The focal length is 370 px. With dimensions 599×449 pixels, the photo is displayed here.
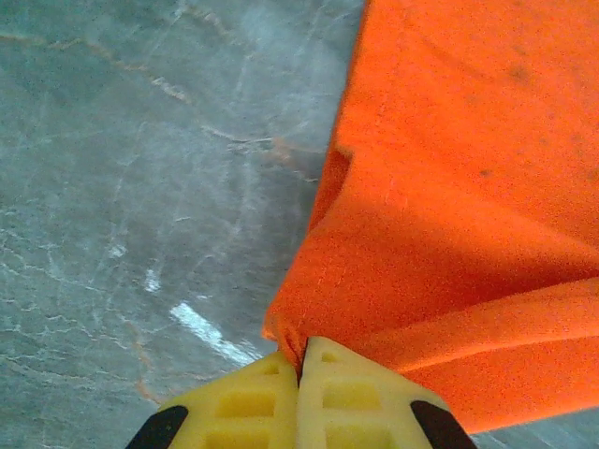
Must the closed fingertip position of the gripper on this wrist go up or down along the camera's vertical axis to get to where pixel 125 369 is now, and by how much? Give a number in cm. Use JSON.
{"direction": "down", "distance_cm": 1.9}

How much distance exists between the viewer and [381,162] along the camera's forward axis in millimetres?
121

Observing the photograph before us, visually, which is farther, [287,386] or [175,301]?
[175,301]

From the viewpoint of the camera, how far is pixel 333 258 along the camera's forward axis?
0.128 m

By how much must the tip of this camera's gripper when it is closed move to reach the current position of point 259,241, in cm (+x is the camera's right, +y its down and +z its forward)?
(-1.4, -2.9, 3.7)

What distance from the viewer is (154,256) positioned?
0.131 meters

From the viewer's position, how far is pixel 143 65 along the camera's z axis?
0.408 ft

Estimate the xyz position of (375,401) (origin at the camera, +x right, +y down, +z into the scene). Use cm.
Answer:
(1.5, 3.3, 6.8)

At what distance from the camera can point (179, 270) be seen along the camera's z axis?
13.2 cm

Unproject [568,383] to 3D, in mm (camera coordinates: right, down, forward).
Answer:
(95, 55, 127)

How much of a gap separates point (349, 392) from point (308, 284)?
58 millimetres

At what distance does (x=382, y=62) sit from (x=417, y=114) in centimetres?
2.1

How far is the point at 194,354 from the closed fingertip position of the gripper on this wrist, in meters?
0.058

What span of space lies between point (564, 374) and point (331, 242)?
0.093 meters

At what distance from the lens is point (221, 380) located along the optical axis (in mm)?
73

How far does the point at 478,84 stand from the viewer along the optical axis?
12.2 cm

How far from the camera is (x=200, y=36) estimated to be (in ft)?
0.405

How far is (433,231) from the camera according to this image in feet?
0.399

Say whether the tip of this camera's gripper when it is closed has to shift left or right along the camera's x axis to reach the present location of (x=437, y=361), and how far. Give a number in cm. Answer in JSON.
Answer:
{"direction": "right", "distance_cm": 4.4}

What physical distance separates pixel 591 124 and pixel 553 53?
0.027m

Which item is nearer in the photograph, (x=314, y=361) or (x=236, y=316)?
(x=314, y=361)

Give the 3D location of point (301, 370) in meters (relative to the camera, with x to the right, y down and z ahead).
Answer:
(0.001, 0.030, 0.076)

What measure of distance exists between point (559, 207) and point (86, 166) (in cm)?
16.4

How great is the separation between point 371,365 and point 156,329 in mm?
87
